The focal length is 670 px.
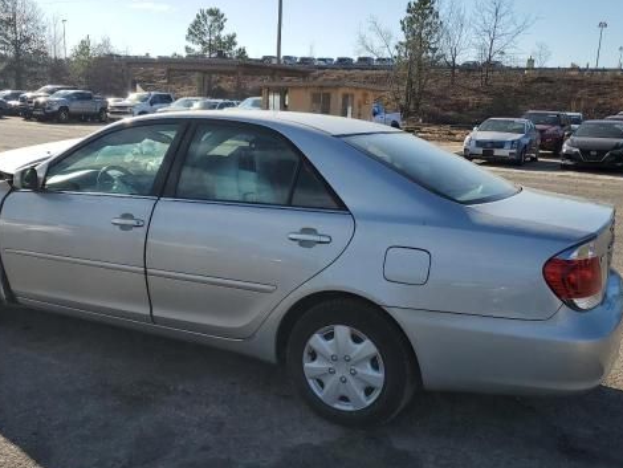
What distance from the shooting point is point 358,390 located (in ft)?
11.0

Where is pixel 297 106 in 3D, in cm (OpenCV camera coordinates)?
(-62, -559, 2996)

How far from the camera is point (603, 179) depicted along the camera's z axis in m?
16.5

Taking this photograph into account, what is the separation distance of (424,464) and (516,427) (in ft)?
2.24

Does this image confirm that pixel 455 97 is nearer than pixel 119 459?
No

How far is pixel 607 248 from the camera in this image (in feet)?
11.3

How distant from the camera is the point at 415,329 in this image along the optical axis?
3172 millimetres

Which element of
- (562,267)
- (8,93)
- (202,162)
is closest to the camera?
(562,267)

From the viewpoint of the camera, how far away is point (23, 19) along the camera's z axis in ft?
228

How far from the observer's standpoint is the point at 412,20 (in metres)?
46.6

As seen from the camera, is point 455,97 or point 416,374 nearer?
point 416,374

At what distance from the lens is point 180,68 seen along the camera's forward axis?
4313cm

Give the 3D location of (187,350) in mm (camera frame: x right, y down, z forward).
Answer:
(-817, 769, 4393)

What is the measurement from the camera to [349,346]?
3.32 m

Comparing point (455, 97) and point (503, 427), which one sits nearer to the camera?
point (503, 427)

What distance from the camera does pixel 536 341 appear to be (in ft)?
9.83

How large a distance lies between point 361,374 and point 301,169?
3.61 feet

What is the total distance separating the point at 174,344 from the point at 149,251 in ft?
3.14

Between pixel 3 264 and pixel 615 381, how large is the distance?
3.95 m

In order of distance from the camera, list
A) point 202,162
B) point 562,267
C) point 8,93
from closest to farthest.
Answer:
1. point 562,267
2. point 202,162
3. point 8,93

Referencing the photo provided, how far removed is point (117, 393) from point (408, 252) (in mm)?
1842

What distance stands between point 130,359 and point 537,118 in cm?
2391

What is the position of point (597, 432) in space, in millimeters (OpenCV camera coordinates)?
(1479, 1030, 3458)
